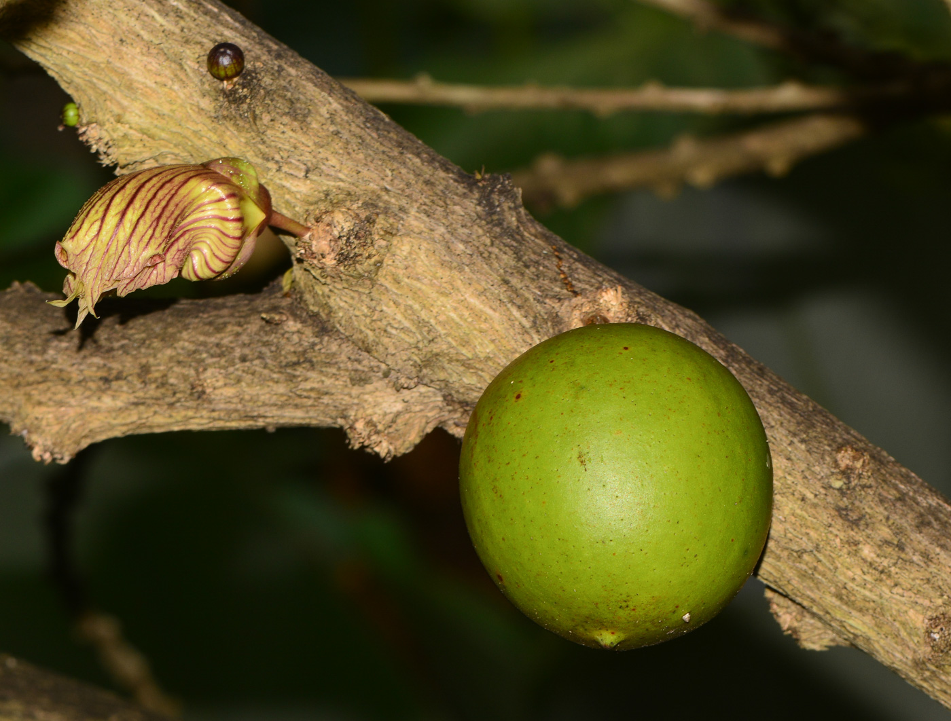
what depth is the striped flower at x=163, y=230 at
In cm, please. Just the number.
31.7

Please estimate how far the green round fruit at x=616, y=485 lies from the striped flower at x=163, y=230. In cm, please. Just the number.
12.1

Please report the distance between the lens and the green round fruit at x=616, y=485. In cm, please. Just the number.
30.8

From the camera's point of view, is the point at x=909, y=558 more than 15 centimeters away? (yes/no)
Yes.

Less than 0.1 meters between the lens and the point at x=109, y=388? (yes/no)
No.

